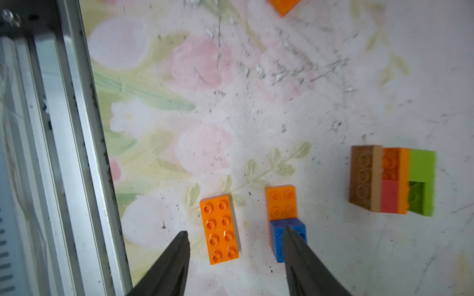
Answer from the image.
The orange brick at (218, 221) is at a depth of 18 centimetres.
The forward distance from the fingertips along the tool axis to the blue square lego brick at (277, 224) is 6 centimetres.
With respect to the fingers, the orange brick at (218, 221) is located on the left.
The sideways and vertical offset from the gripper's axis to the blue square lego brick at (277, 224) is 4 centimetres right and 6 centimetres down.
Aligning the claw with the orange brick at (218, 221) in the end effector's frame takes 2 centimetres left and 6 centimetres down.
